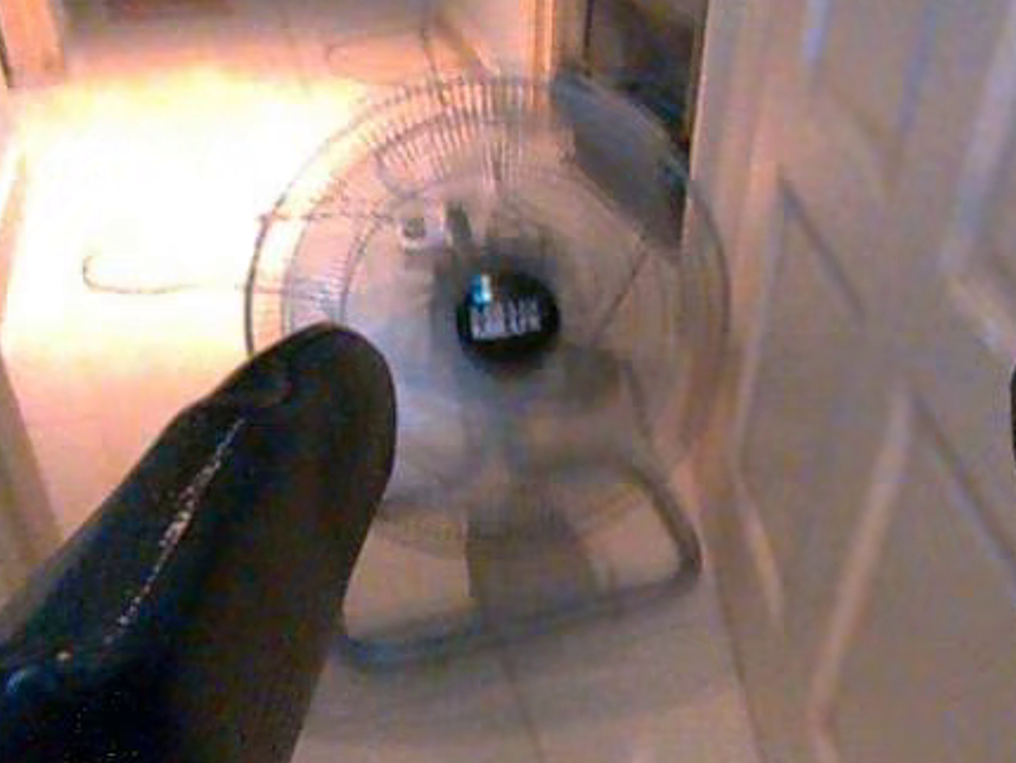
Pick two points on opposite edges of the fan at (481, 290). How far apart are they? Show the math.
True span ~ 55.9 cm
Endpoints: (428, 81), (566, 618)
Span in pixels = sqrt((566 - 428)**2 + (618 - 81)**2) = 554 px
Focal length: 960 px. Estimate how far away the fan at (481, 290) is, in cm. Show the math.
Depth = focal length * true span / span in pixels = 960 * 55.9 / 554 = 96.9 cm
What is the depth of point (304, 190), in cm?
84.0
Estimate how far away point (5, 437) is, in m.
0.843
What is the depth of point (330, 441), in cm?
8.5
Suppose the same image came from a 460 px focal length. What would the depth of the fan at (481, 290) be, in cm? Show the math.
Depth = focal length * true span / span in pixels = 460 * 55.9 / 554 = 46.4 cm
